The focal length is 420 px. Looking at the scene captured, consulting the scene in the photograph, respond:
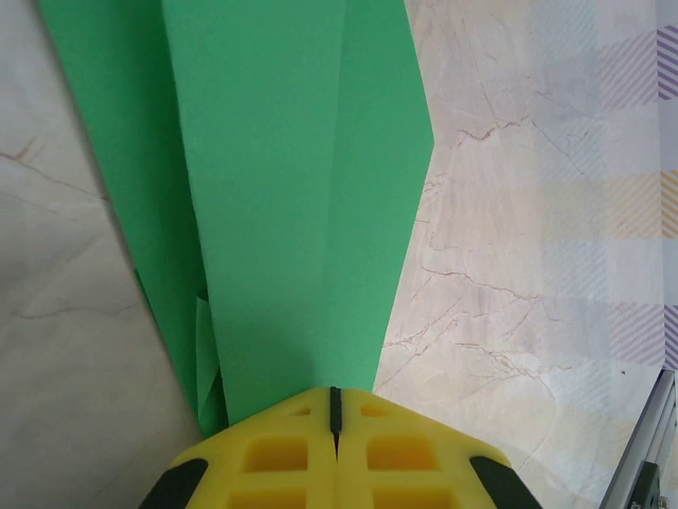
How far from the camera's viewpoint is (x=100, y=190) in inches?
2.56

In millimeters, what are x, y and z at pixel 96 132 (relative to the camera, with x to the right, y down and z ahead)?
(-36, -19, 63)

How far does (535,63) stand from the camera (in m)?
0.198

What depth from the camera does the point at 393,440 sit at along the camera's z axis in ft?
0.231

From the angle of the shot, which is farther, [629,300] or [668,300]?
[668,300]

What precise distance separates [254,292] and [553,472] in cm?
21.5

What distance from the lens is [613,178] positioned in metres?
0.313

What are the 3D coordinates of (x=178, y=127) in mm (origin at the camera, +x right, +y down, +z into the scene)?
(-27, -22, 72)

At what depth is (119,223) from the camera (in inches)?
2.64

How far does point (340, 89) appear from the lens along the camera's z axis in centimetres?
10.2

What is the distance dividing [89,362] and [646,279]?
490 mm

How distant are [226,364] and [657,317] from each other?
53.7cm

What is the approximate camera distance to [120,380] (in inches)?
2.64

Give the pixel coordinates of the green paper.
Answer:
[285, 191]

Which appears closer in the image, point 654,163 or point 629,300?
point 629,300

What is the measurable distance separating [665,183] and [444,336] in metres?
0.530

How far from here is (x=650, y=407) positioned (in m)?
0.430

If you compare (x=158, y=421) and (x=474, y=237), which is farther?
(x=474, y=237)
